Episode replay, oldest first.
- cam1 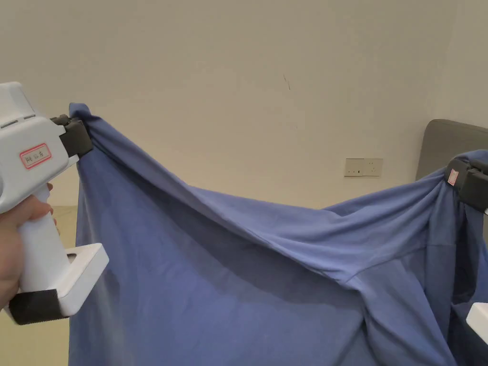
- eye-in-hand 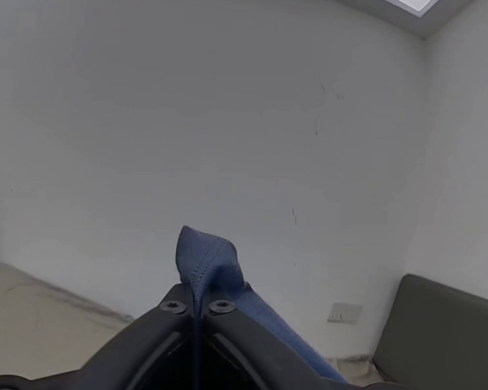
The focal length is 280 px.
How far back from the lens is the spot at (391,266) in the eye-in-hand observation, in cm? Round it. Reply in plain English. 128 cm from the camera.
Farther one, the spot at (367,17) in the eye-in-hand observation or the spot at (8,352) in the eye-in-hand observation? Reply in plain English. Probably the spot at (367,17) in the eye-in-hand observation.
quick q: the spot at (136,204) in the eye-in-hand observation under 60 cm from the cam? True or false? False
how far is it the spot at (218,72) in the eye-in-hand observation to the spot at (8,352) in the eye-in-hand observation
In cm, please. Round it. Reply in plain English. That's roughly 139 cm.
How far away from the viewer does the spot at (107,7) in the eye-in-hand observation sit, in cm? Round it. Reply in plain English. Looks like 112 cm.
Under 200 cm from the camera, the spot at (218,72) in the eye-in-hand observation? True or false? True
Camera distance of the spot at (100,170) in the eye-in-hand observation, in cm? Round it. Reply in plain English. 112 cm, roughly.
